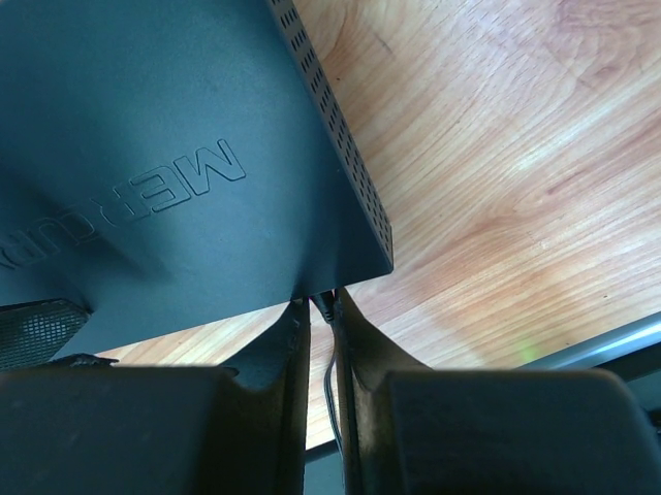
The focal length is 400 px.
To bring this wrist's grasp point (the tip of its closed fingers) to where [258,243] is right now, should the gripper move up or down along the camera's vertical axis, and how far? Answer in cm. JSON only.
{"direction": "up", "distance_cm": 2.1}

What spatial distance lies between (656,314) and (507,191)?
83 mm

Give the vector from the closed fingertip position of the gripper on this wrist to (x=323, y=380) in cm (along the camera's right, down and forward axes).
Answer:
(0.0, 4.4, 4.3)

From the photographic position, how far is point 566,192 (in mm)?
123

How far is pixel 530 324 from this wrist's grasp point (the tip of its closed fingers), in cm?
8.4

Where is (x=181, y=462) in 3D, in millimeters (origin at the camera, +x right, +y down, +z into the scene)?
(-11, 16, 29)

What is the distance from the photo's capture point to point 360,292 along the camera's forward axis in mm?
157

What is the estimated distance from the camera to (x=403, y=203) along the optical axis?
0.132 meters

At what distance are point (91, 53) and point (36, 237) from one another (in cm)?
6.5

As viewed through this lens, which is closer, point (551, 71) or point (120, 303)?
point (551, 71)

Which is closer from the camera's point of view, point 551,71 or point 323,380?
point 551,71

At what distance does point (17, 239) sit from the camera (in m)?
0.123

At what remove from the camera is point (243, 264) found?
0.121 meters

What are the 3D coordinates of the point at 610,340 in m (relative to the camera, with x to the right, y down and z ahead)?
(0.114, 0.038, 0.159)

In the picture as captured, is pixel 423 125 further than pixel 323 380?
No

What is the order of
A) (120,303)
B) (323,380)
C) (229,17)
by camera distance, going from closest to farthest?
(229,17)
(120,303)
(323,380)

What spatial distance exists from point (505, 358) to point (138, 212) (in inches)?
6.06

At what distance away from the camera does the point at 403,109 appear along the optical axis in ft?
0.373

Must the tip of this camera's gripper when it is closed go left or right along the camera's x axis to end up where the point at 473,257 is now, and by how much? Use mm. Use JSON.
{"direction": "right", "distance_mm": 53}

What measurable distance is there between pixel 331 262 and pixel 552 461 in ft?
0.294

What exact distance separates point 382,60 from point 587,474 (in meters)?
0.102

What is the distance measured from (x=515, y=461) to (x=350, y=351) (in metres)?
0.060

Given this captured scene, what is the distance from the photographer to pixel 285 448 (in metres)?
0.060

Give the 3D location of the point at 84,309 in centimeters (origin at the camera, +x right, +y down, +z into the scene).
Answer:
(-8.6, 2.3, 14.0)

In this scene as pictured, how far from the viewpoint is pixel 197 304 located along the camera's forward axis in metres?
0.133

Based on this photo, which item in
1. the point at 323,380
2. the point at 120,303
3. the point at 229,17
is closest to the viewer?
the point at 229,17

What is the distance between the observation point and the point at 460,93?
0.109 m
